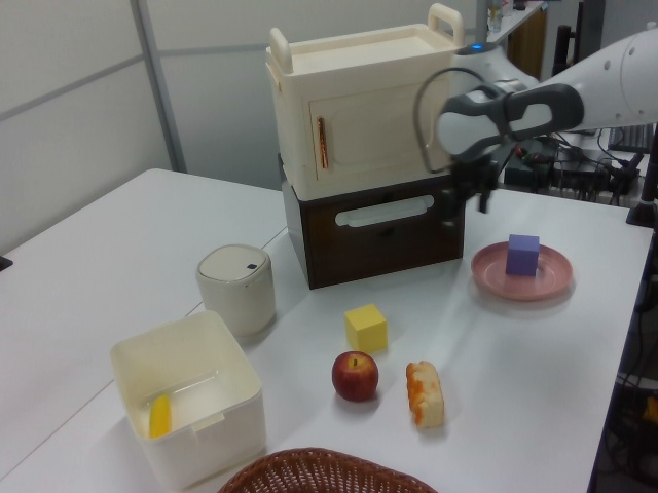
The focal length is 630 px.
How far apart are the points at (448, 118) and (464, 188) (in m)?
0.231
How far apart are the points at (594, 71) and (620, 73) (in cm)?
3.8
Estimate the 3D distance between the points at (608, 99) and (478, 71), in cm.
27.3
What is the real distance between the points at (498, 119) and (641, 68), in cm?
20.2
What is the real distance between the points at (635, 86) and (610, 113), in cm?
5.5
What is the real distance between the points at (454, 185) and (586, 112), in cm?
38.3
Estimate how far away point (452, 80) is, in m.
1.027
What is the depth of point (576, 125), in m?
0.798
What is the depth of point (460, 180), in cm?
113.2
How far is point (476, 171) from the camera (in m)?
1.110
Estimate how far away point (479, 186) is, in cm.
117.3
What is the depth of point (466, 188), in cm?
114.6
